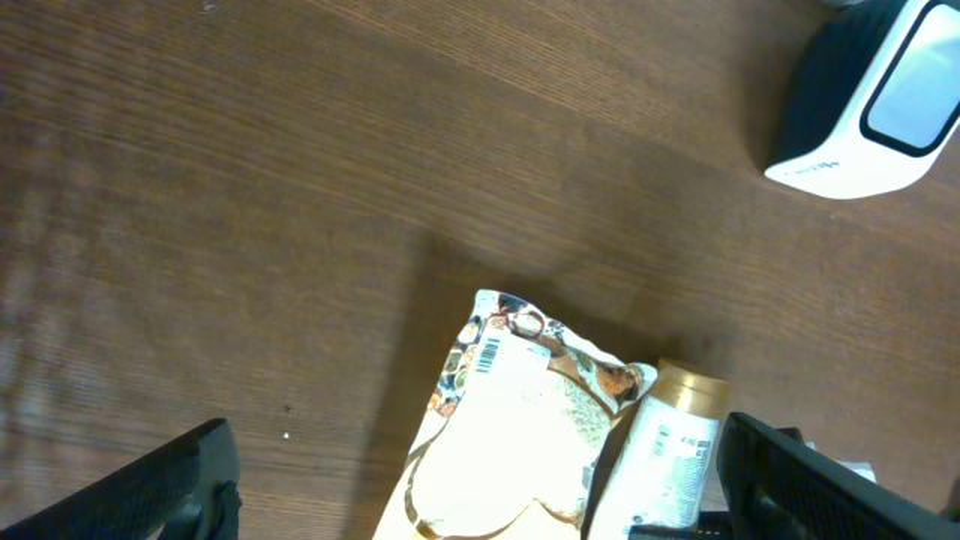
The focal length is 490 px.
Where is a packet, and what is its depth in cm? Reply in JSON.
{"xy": [534, 392], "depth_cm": 30.6}
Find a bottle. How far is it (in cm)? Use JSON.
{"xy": [654, 485], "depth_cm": 32.6}
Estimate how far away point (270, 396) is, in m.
0.284
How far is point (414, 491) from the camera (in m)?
0.292
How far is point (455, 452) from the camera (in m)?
0.295
